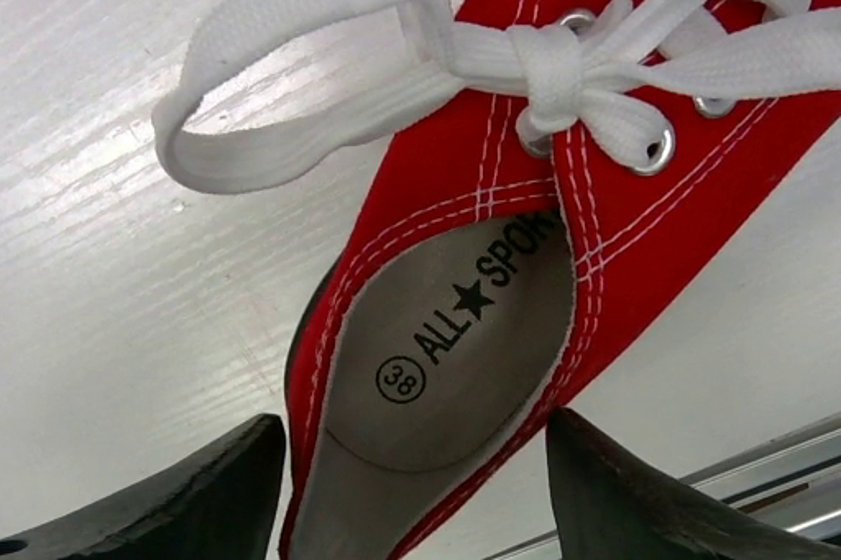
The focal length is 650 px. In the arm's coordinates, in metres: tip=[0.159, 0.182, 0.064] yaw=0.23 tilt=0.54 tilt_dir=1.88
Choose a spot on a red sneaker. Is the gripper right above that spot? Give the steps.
Red sneaker: pixel (505, 265)
Spot straight below the gripper: (420, 394)
Offset right in the picture ~ 0.021 m
Offset up in the picture ~ 0.034 m
Picture right, in the arm's axes = (cos(yaw), sin(yaw)) = (cos(0.23), sin(0.23)) = (0.974, 0.228)
Picture up, in the arm's axes = (-sin(yaw), cos(yaw)) = (-0.228, 0.974)
Move = offset right * picture right + offset up * picture up = 0.021 * (0.974, 0.228) + 0.034 * (-0.228, 0.974) = (0.013, 0.038) m
Goal = tip + move = (0.159, 0.182) + (0.013, 0.038) = (0.172, 0.220) m
Length of the move = sqrt(0.013**2 + 0.038**2) = 0.040 m
Lined up (within 0.02 m)? 0.040 >= 0.02, so no
